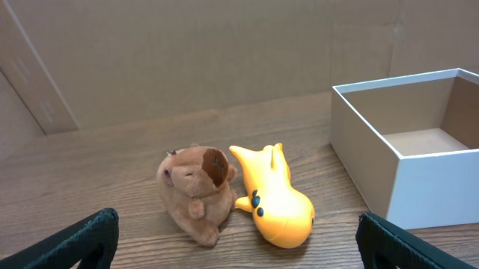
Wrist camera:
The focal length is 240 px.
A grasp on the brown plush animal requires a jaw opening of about 9.9 centimetres.
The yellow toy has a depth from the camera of 23.8 centimetres.
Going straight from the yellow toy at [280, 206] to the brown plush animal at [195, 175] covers 9.0 centimetres.
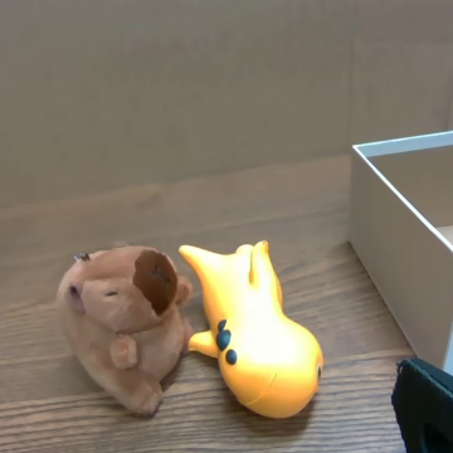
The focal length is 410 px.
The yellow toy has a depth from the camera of 23.8 centimetres.
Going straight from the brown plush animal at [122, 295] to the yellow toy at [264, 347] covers 9.0 centimetres.
